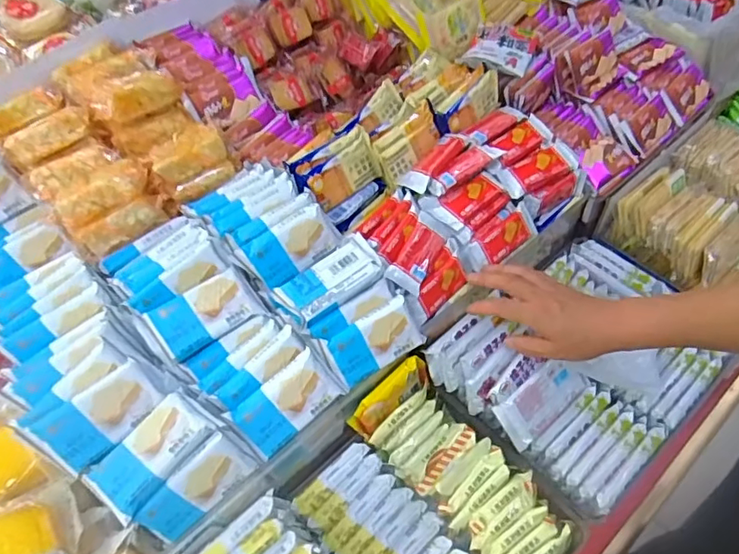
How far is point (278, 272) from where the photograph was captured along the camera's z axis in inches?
21.91

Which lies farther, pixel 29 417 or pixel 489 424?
pixel 489 424

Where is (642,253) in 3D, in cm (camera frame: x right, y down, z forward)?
(37.4, -3.3, 69.2)

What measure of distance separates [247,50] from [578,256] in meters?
0.503

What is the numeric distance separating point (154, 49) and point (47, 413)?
44.2 centimetres

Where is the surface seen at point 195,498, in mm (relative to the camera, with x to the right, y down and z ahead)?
(-142, 186, 467)

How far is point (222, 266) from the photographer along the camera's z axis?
0.550 metres

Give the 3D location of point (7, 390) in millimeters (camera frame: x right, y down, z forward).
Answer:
(-303, 97, 500)

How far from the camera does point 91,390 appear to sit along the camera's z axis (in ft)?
1.549

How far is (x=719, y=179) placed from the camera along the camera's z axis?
0.669m

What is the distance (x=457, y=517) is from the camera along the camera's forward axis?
1.683 feet

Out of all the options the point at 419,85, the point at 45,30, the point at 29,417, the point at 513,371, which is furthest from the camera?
the point at 45,30

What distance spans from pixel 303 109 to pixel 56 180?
0.967 feet

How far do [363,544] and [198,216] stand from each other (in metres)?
0.371

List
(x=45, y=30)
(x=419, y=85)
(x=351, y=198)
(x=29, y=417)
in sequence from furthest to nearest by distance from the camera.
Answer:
(x=45, y=30)
(x=419, y=85)
(x=351, y=198)
(x=29, y=417)

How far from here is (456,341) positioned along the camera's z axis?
0.588 m

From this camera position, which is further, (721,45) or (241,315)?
(721,45)

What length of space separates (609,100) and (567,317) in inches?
13.67

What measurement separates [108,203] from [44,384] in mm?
184

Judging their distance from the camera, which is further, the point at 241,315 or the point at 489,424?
the point at 489,424

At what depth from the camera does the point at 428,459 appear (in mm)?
546

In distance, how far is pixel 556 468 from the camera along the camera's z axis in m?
0.537

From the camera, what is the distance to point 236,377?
50.9 centimetres
